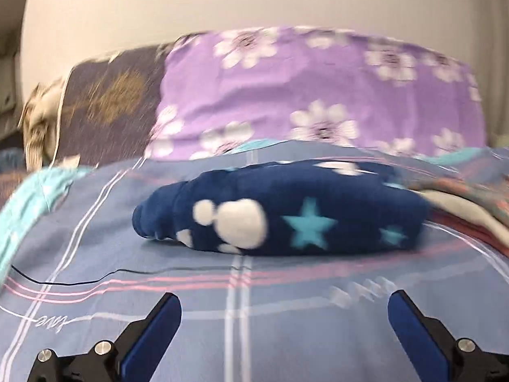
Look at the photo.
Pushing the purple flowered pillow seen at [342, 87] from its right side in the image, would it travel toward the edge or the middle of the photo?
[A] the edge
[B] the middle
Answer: [B]
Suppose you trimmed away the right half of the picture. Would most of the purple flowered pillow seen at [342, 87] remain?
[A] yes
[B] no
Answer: [B]
